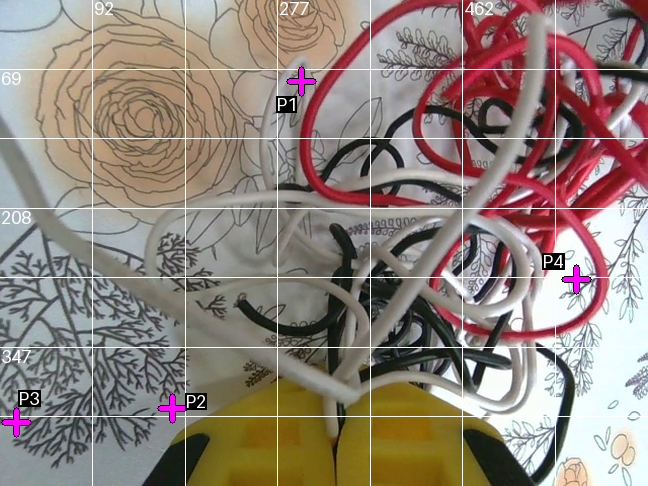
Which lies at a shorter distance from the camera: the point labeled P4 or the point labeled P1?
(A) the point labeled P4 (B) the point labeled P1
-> B
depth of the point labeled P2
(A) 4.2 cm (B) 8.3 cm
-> B
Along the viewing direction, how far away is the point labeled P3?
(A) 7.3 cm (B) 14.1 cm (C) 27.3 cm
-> A
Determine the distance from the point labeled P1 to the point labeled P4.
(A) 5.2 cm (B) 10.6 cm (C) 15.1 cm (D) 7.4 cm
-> B
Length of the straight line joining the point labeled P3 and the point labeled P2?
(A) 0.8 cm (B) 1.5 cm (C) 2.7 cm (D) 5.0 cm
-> C
